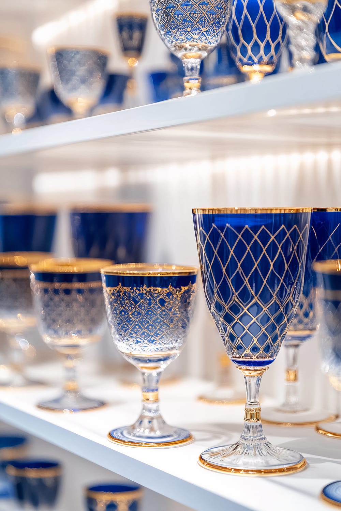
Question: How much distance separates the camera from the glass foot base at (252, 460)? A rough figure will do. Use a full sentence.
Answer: The depth of the glass foot base at (252, 460) is 73 cm.

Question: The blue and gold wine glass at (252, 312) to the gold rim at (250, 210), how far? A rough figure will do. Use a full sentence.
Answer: From the blue and gold wine glass at (252, 312) to the gold rim at (250, 210) it is 7 cm.

